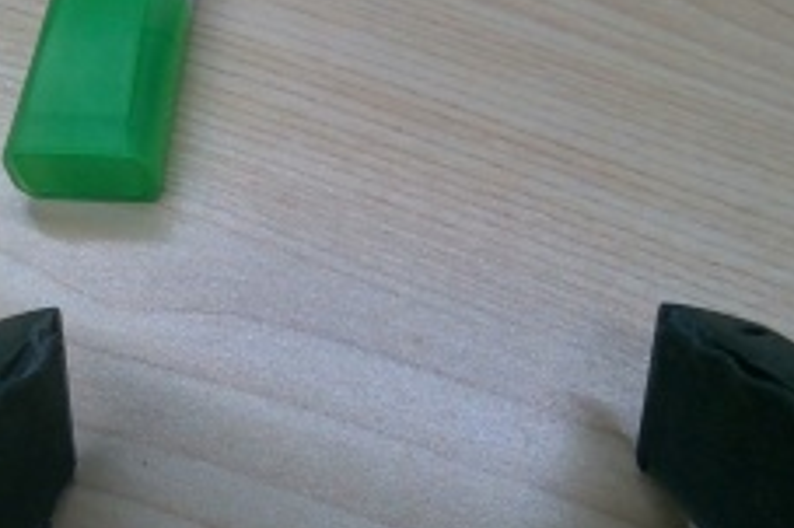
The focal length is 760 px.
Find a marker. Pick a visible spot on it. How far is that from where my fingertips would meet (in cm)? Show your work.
Where the fingertips would meet: at (349, 337), depth ~ 11.2 cm
Marker: at (96, 103), depth ~ 11.8 cm
Forward = object depth - fingertip depth = 11.8 - 11.2 = 0.6 cm
Right of the fingertips ~ -3.9 cm
Down from the fingertips ~ -3.6 cm
Distance = sqrt(forward**2 + right**2 + down**2) = sqrt(0.6**2 + (-3.9)**2 + (-3.6)**2) = 5.3 cm
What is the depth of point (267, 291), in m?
0.119
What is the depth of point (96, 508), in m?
0.103
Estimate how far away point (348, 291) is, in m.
0.119
